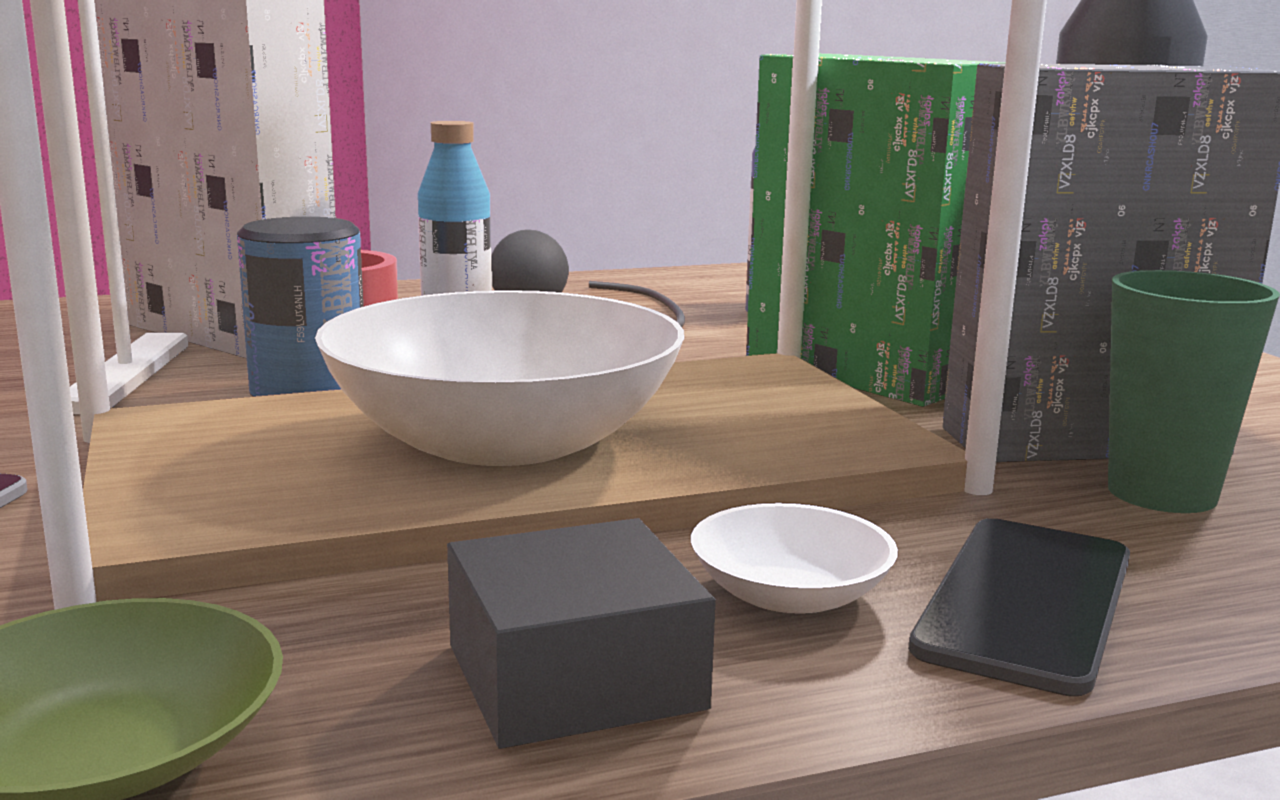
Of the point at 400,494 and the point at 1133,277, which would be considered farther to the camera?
the point at 1133,277

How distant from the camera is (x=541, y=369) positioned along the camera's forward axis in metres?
0.739

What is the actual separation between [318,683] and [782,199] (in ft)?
1.667

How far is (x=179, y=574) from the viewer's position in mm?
531

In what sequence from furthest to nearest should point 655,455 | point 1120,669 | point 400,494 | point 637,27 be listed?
1. point 637,27
2. point 655,455
3. point 400,494
4. point 1120,669

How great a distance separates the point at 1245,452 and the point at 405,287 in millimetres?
697

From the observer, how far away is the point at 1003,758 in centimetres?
44.0

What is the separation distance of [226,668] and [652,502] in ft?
0.728

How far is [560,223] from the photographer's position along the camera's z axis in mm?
3860

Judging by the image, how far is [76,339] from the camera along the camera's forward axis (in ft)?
2.279

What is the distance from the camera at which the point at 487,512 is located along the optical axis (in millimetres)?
581

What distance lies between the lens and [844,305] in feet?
2.739

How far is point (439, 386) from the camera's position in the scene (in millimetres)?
575

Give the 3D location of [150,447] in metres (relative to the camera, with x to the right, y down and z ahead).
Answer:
(-0.258, 0.025, 0.657)

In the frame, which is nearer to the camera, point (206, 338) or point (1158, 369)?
point (1158, 369)

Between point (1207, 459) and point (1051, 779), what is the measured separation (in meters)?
0.250

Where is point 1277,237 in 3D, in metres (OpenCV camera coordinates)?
(1.339, -0.341, 2.622)

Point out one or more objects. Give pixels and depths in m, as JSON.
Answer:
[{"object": "phone", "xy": [1025, 607], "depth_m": 0.518}, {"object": "box", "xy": [578, 630], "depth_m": 0.423}]
